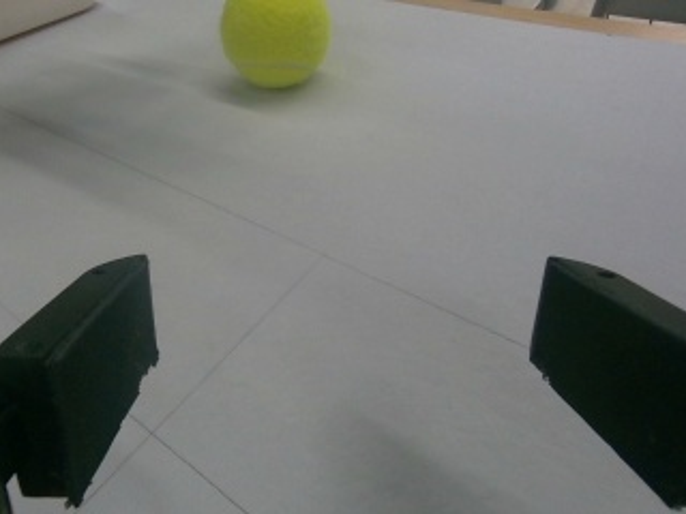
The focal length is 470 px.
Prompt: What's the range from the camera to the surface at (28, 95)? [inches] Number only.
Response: 11.6

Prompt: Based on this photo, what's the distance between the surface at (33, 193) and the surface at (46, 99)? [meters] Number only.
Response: 0.109

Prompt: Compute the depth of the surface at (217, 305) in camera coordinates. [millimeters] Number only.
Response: 174

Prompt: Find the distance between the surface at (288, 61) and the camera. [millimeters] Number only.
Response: 267

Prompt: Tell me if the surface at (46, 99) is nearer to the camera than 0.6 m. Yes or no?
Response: Yes.

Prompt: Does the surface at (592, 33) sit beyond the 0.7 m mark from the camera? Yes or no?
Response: No.

